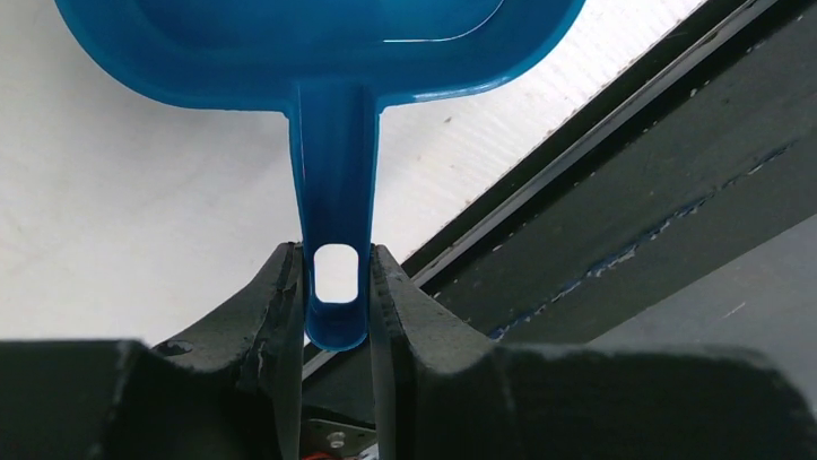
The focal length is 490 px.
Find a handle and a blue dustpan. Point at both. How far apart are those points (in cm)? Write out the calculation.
Handle: pixel (332, 118), depth ≈ 10.9 cm
Blue dustpan: pixel (322, 19), depth ≈ 12.1 cm
Gap in the image plane ≈ 2.7 cm
Depth gap = 12.1 − 10.9 = 1.2 cm
Distance = √(gap in the image plane² + depth gap²) = √(2.7² + 1.2²) = 3.0 cm
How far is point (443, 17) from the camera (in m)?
0.123
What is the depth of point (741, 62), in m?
0.187
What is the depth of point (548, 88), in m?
0.180
